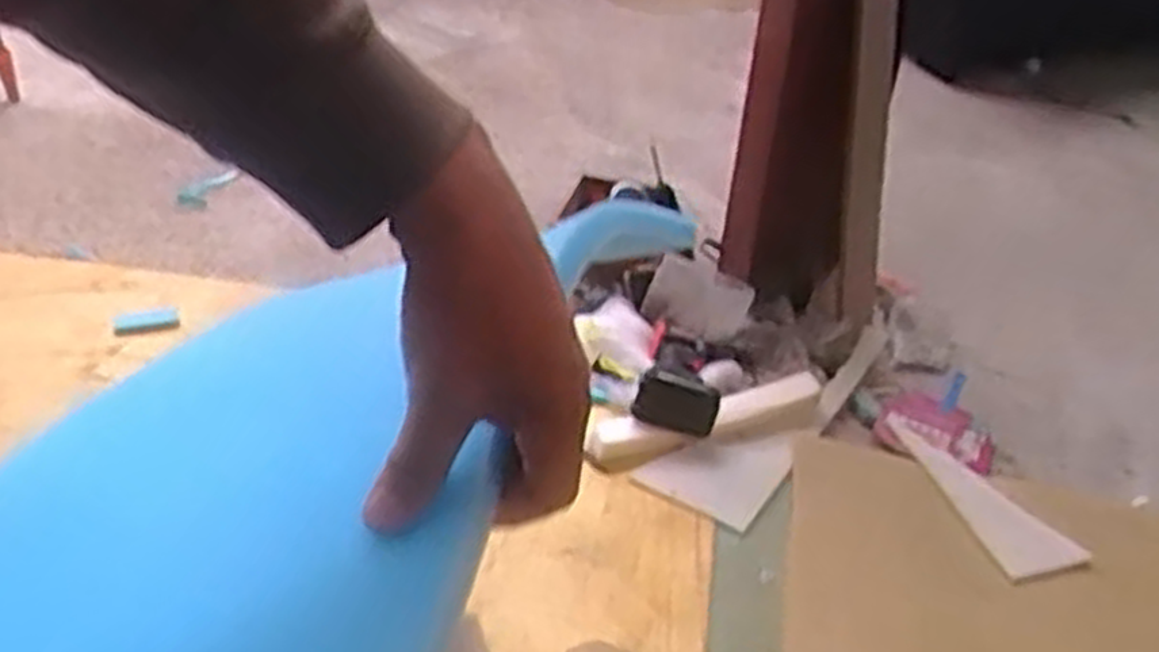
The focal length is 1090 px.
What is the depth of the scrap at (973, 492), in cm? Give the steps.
Edges: (882, 419), (1084, 564)
True size ≈ 31.7 cm
Apparent size = √((1084 - 882)² + (564 - 419)²) = 249 px
Depth = focal length × true size / apparent size = 1090 × 31.7 / 249 = 138.8 cm
